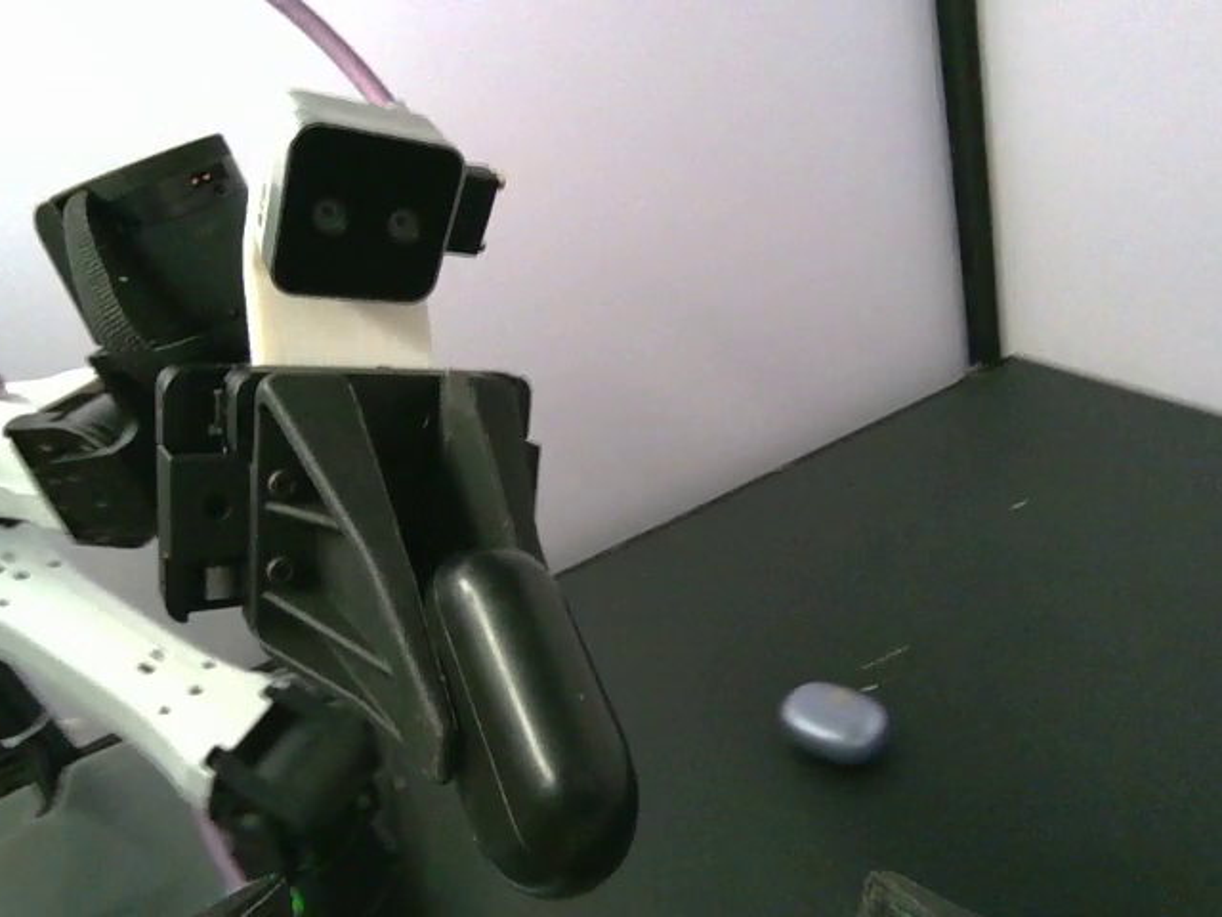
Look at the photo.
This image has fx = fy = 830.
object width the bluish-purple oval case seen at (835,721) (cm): 6.3
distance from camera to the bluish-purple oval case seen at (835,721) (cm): 49.3
